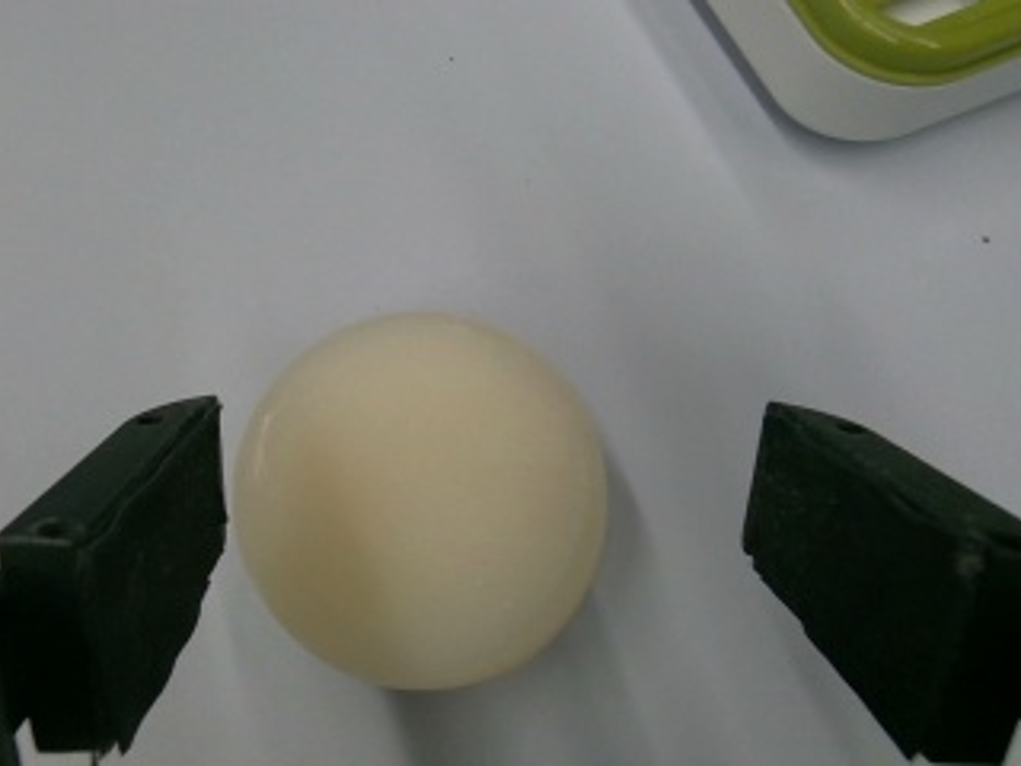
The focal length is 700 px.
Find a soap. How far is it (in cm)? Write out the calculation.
Location: (422, 496)
Edge pixels: (421, 314), (421, 687)
Span in pixels = 687 - 314 = 373 px
Actual span ≈ 6.4 cm
Distance from the camera = focal length · actual span / span in pixels = 700 · 6.4 / 373 = 12.0 cm
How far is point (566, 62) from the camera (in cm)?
18.4
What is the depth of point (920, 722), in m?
0.07
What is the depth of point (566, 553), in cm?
11.1
